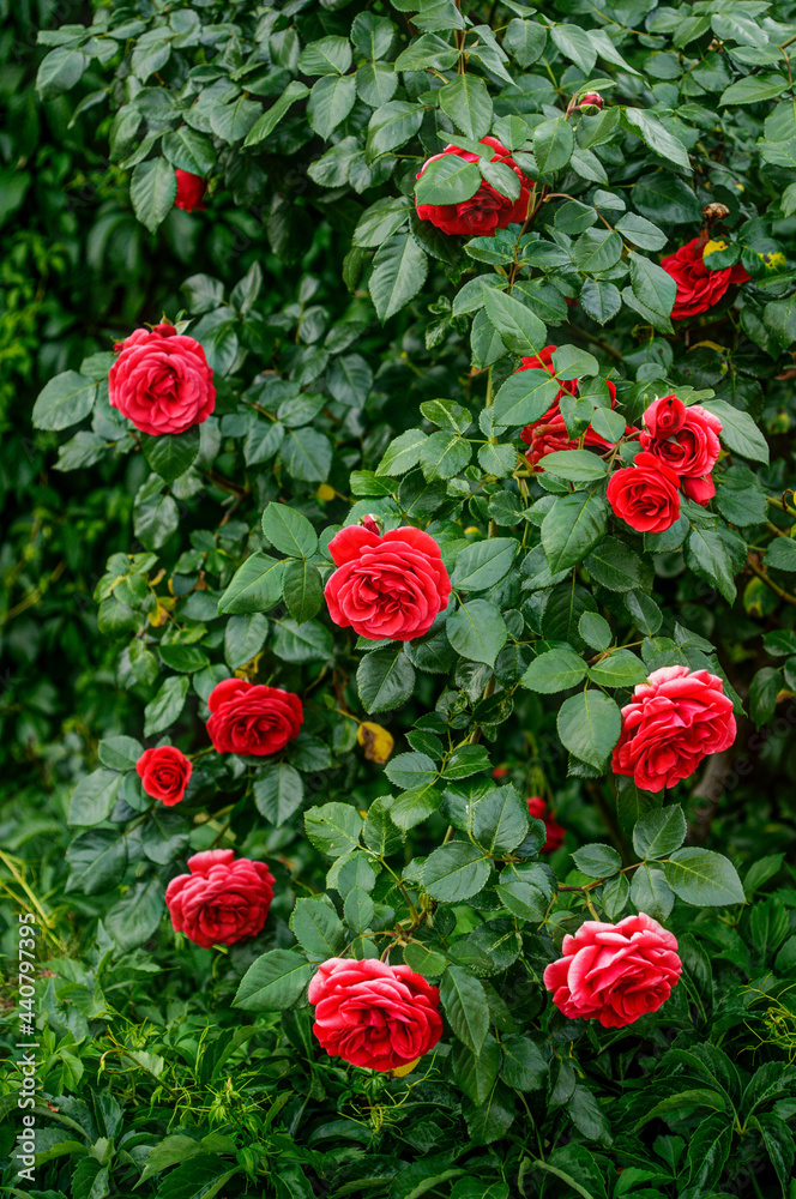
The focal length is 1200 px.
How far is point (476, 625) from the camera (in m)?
0.725
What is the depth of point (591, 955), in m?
0.692
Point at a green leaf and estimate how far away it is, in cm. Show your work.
Pixel: (397, 275)
Endpoints: (381, 321), (410, 234)
Apparent span = √((410 − 381)² + (321 − 234)²) = 92 px
Actual span ≈ 6.3 cm
Distance = focal length × actual span / apparent span = 1200 × 6.3 / 92 = 82.2 cm
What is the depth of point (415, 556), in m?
0.688
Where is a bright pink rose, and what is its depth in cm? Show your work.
Pixel: (614, 971)
Endpoints: (553, 993), (676, 950)
Apparent span = √((676 − 553)² + (993 − 950)²) = 130 px
Actual span ≈ 7.6 cm
Distance = focal length × actual span / apparent span = 1200 × 7.6 / 130 = 70.2 cm
